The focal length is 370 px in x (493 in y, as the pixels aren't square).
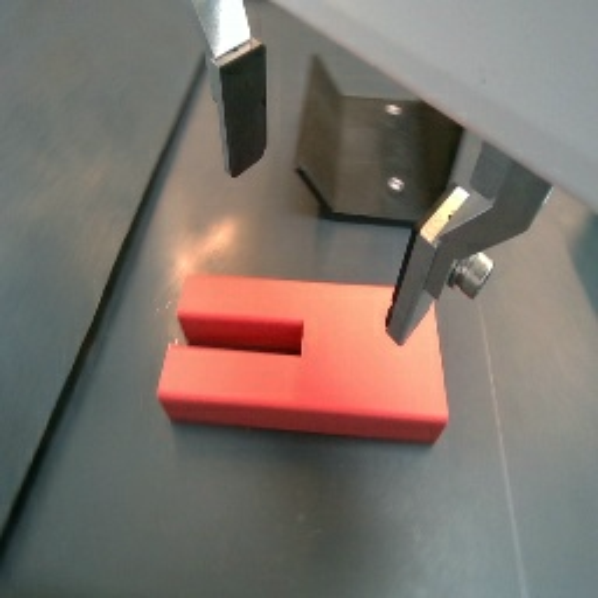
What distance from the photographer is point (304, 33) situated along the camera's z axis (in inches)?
16.31

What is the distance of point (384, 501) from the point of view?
7.41 inches

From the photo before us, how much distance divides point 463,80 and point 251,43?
104 mm

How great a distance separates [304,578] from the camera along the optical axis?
173 millimetres

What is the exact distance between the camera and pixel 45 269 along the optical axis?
0.221m

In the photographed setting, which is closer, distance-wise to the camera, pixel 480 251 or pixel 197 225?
pixel 480 251

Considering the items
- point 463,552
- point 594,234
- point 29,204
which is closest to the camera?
point 463,552

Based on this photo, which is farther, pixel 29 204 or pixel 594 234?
pixel 594 234

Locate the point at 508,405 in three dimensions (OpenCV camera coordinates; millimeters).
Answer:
(125, 45, 209)

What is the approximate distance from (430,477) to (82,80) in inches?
12.37

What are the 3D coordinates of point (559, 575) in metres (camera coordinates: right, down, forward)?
(0.126, 0.097, 0.171)

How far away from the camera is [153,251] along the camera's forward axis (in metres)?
0.271

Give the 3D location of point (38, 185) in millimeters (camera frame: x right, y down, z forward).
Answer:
(-162, -56, 232)

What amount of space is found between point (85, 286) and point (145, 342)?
0.157 feet

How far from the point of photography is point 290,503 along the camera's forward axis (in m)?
0.189

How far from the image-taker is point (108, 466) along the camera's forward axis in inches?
7.86

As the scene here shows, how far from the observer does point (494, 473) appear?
0.632ft

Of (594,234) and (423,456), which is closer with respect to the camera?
(423,456)

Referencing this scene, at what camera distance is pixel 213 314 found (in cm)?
21.5

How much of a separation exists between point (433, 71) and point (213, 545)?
7.11 inches

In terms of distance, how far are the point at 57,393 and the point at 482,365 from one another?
0.251 m

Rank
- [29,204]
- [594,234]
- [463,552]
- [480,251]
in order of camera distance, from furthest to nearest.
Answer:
[594,234] → [29,204] → [463,552] → [480,251]

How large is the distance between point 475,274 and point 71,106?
284 mm
